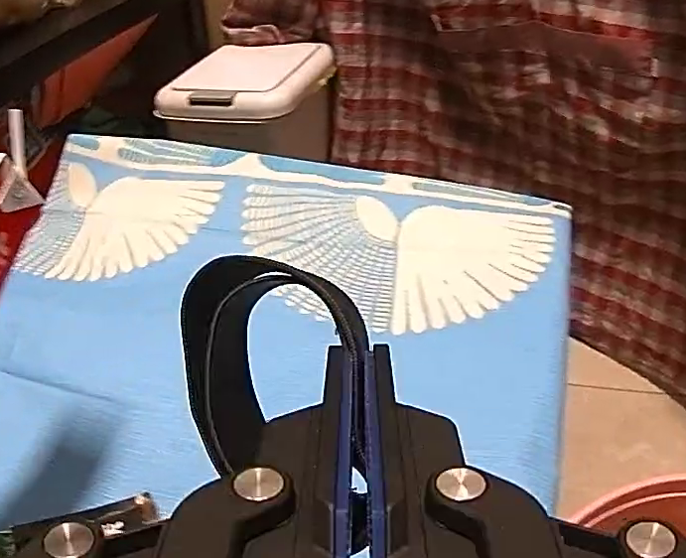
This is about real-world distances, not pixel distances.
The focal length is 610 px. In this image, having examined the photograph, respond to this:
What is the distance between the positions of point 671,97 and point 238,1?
623 mm

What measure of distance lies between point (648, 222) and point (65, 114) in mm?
750

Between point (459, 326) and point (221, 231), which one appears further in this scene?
point (221, 231)

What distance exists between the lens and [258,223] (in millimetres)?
529

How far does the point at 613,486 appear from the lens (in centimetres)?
65.3

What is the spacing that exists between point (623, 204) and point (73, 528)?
0.74m

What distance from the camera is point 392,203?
1.753 ft

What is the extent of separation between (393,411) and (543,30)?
67.0 cm

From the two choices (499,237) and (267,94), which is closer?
(499,237)

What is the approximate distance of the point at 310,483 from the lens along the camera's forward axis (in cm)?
8.6

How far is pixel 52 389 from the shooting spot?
1.276ft

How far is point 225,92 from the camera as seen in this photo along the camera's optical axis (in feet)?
2.40

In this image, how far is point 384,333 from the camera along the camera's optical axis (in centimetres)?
42.9

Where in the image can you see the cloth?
(178,411)

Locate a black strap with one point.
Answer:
[222,351]

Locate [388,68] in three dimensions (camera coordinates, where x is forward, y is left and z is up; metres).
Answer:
(0.852, -0.066, 0.306)

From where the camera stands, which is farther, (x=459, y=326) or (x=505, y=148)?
(x=505, y=148)

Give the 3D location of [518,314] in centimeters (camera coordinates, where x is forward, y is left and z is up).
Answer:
(42.4, -12.5, -2.6)

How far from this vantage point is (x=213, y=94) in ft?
2.40
